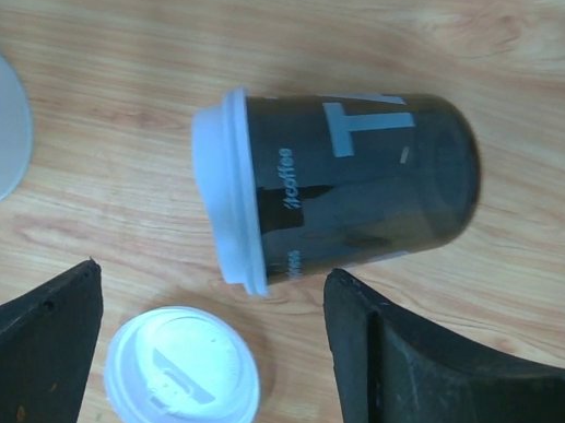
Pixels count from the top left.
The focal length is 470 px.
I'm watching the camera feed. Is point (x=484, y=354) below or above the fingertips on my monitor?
Below.
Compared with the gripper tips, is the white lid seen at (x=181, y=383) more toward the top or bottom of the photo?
Bottom.
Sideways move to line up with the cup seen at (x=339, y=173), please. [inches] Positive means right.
+1.6
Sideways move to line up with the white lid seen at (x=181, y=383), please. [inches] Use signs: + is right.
-0.9
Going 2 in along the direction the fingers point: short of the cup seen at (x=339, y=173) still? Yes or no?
No.
